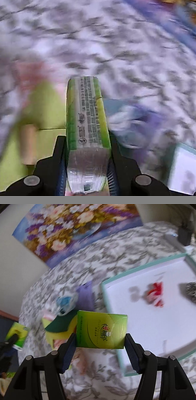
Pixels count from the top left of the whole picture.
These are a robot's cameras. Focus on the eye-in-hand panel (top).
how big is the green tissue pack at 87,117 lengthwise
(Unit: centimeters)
7.6

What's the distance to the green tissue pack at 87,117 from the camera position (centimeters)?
10.7

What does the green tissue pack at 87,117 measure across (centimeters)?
2.1

